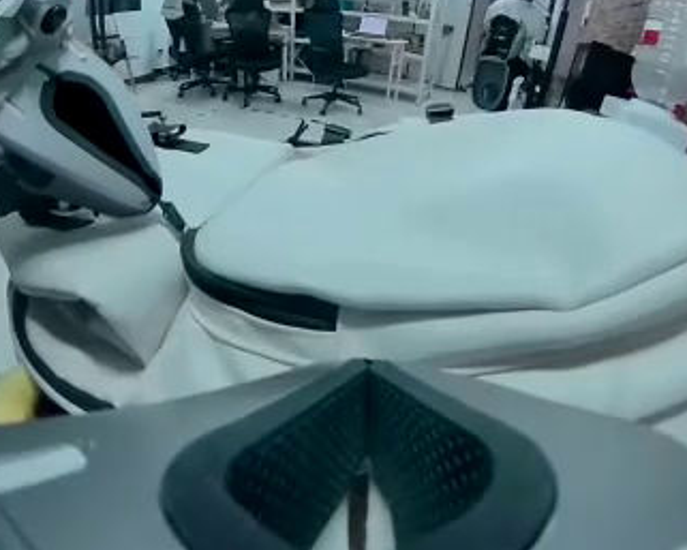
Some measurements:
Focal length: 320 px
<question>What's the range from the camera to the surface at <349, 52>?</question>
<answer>Approximately 2.98 m</answer>
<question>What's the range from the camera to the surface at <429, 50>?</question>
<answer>Approximately 3.12 m</answer>
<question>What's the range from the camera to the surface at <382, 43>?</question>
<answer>Approximately 3.09 m</answer>
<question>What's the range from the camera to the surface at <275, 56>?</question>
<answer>Approximately 3.10 m</answer>
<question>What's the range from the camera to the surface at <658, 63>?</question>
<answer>Approximately 0.63 m</answer>
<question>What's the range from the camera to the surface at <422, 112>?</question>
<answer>Approximately 3.22 m</answer>
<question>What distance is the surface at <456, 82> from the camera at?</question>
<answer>Approximately 4.27 m</answer>
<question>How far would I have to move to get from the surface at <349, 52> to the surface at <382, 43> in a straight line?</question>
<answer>Approximately 0.46 m</answer>
